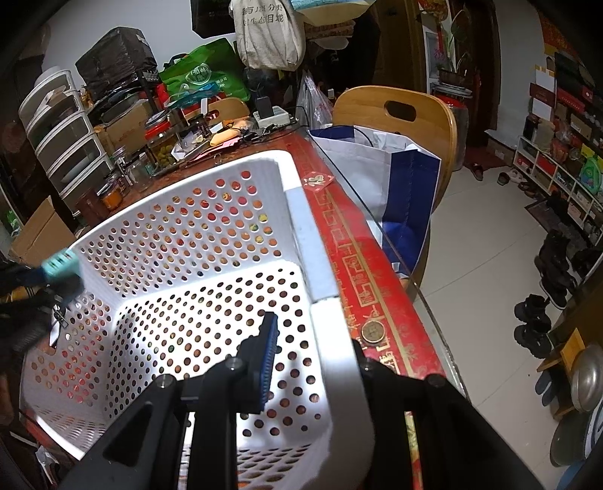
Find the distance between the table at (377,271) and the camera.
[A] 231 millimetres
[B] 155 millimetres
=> A
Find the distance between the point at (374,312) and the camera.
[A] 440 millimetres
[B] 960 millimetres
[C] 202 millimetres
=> C
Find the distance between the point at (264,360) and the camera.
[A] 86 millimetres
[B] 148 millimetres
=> A
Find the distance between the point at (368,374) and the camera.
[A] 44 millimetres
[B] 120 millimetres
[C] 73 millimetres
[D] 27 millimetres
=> C
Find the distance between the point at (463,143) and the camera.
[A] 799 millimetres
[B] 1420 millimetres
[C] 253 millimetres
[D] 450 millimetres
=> B
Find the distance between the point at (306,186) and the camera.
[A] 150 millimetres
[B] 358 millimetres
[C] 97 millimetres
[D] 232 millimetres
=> B
